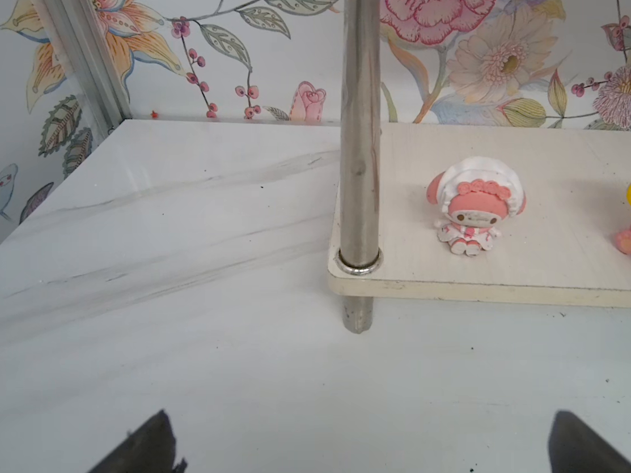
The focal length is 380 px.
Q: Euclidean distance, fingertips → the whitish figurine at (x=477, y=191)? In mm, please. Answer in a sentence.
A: The Euclidean distance from the gripper fingertips to the whitish figurine at (x=477, y=191) is 158 mm.
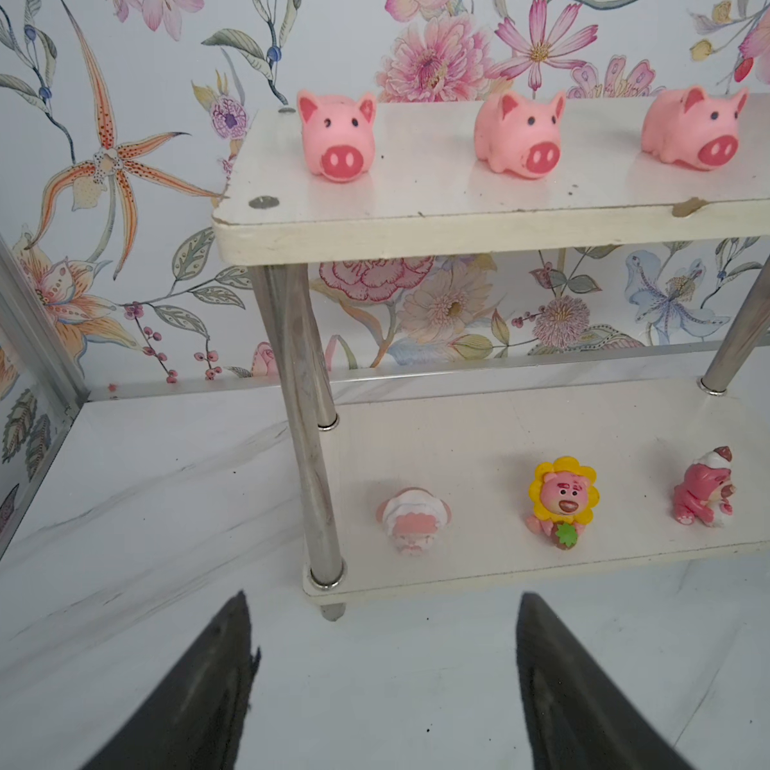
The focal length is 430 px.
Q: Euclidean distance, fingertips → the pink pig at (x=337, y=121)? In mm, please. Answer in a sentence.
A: The Euclidean distance from the gripper fingertips to the pink pig at (x=337, y=121) is 168 mm.
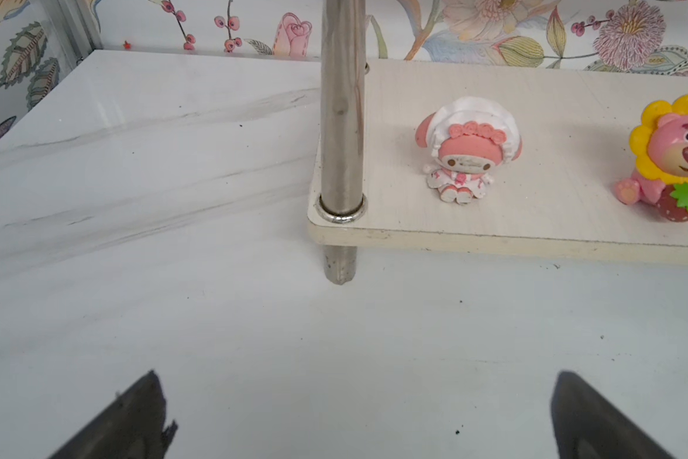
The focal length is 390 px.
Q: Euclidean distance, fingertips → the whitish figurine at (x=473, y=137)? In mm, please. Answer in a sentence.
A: The Euclidean distance from the gripper fingertips to the whitish figurine at (x=473, y=137) is 149 mm.
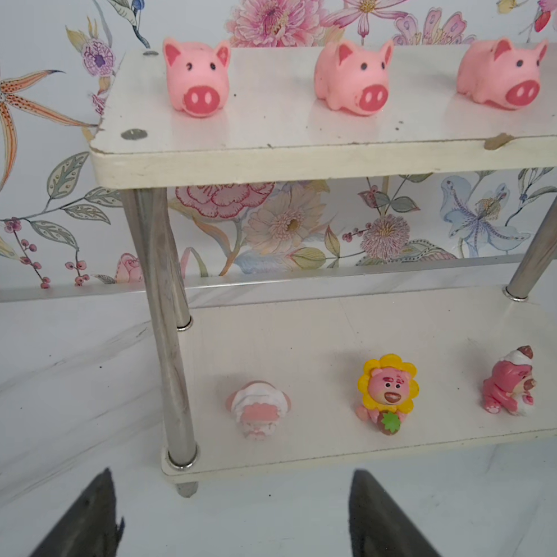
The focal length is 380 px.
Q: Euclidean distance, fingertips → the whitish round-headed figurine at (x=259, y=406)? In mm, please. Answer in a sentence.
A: The Euclidean distance from the gripper fingertips to the whitish round-headed figurine at (x=259, y=406) is 246 mm.
